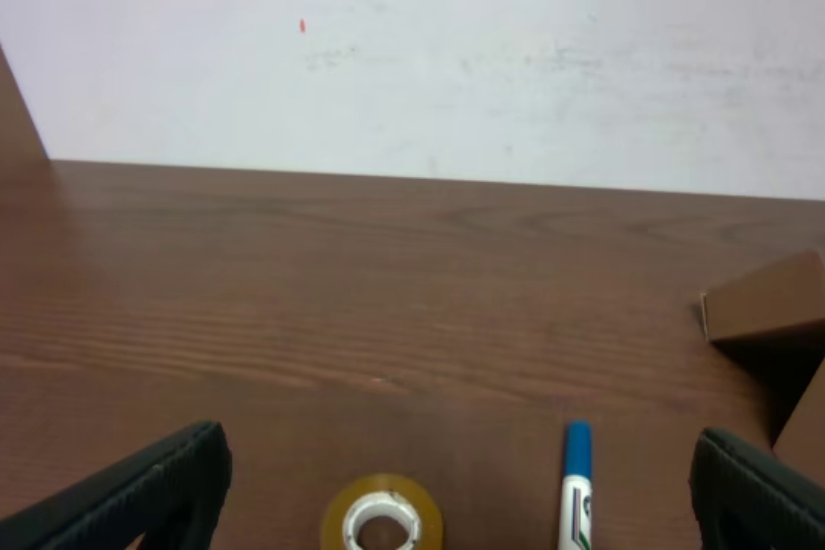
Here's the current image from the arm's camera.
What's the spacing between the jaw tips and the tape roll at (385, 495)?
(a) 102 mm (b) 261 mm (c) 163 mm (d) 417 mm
(c)
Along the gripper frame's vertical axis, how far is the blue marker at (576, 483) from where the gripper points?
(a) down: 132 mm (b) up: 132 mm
(a)
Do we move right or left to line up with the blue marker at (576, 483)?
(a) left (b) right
(b)
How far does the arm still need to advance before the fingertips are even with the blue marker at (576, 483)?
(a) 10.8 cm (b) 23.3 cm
(a)
